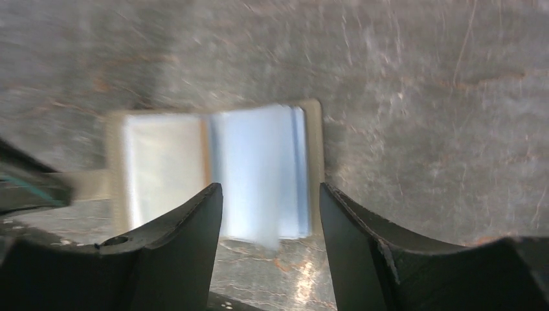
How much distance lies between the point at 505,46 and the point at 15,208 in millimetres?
334

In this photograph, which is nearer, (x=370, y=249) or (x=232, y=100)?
(x=370, y=249)

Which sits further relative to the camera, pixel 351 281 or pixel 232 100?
pixel 232 100

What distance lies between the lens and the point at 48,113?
234 millimetres

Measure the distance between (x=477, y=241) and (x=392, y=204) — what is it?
0.219 feet

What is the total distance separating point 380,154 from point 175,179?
0.157 metres

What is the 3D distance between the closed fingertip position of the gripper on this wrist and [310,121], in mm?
81

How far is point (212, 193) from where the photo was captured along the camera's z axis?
0.125 metres

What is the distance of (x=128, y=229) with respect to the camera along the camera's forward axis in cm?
22.9

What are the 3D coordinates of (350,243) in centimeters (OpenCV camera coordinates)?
(2.5, 2.8, 9.0)

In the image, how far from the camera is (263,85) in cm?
21.3

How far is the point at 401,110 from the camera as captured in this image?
0.204m

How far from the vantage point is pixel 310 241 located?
218 millimetres

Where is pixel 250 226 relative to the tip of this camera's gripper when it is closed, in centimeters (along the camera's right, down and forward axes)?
(-1.6, 3.5, 6.1)

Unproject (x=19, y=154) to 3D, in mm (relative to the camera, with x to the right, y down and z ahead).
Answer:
(-149, -1, 163)

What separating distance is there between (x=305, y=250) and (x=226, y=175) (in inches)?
3.35

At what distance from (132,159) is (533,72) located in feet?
0.987

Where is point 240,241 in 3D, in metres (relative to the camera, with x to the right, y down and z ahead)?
(-0.026, 0.068, 0.224)

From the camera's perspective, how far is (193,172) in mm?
214

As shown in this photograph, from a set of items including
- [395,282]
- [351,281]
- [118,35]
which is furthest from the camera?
[118,35]

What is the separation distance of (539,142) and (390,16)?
0.138m

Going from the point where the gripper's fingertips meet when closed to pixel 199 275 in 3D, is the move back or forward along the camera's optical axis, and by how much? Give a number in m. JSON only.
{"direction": "back", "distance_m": 0.049}

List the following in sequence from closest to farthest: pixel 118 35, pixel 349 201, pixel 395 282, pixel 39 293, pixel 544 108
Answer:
pixel 39 293 < pixel 395 282 < pixel 349 201 < pixel 544 108 < pixel 118 35

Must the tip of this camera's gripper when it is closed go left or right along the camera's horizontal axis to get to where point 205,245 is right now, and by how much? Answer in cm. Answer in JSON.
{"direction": "left", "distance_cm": 2.6}

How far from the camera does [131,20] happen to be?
221 mm

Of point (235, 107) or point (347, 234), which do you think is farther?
point (235, 107)

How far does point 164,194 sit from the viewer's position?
0.218 meters
